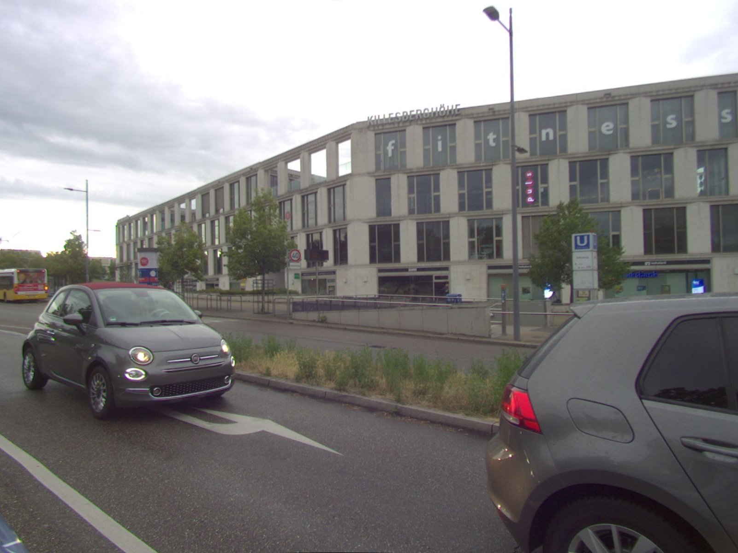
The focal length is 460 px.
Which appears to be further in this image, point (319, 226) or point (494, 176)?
point (319, 226)

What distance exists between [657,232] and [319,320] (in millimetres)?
32796

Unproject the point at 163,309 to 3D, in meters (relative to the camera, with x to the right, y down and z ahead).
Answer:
(-2.90, 0.46, 6.31)

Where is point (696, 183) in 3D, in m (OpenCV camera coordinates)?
(23.45, -6.54, 34.67)

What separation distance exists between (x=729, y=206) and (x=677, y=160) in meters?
4.66

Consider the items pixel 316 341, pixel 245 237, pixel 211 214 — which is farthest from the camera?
pixel 211 214

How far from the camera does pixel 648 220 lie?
35632 millimetres

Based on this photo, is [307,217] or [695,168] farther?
[307,217]

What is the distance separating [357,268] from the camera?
4055 centimetres

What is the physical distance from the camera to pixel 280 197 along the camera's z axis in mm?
49045

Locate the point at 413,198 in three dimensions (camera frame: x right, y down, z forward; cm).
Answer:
(381, -653, 3975)

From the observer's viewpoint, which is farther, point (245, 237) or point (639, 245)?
point (639, 245)

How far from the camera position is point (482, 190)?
1513 inches

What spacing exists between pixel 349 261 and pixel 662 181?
29284mm

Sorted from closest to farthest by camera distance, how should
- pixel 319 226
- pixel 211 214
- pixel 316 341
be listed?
pixel 316 341, pixel 319 226, pixel 211 214

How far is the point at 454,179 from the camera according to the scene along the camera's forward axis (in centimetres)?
3875

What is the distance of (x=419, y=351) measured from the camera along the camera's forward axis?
12.5 meters

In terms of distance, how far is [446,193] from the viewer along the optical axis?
1528 inches

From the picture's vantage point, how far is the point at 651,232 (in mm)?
35495

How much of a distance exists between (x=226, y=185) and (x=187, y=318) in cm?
5556

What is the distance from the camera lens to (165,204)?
241 feet

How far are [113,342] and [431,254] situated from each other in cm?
3563

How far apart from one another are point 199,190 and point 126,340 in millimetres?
64210
